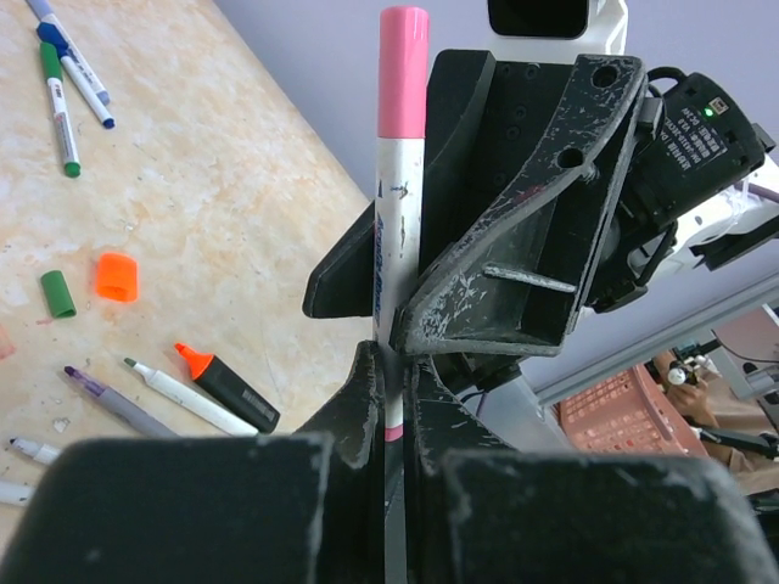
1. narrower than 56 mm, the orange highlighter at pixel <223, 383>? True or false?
True.
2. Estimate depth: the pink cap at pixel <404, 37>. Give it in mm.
109
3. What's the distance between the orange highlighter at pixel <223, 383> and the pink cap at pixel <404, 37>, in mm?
304
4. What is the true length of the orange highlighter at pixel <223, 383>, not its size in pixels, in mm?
97
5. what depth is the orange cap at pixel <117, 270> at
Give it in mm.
338
